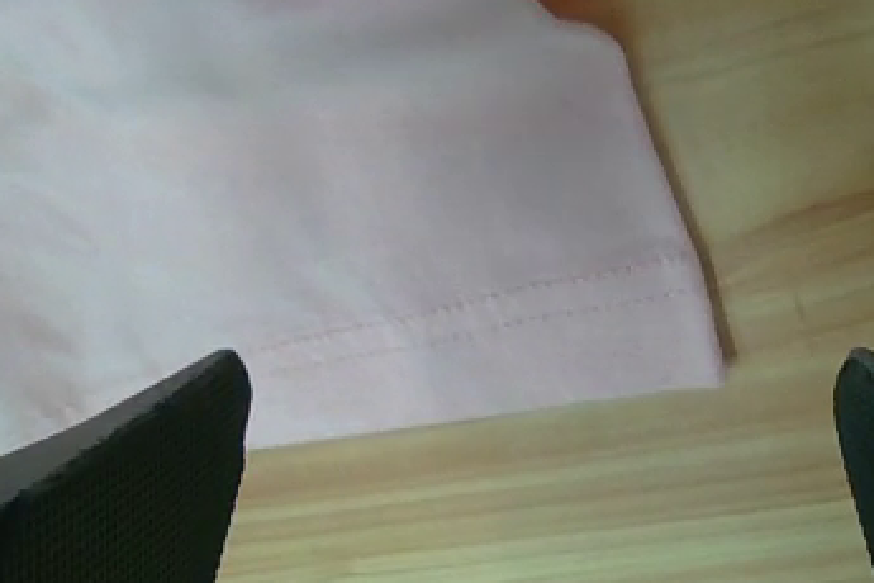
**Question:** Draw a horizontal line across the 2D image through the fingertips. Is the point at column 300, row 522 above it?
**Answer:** No.

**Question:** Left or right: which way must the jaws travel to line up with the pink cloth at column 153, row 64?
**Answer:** For the pink cloth, it's left.

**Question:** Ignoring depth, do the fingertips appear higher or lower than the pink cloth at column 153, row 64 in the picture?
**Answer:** The fingertips are lower in the picture.

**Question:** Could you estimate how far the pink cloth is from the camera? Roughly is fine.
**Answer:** Maybe 185 millimetres.

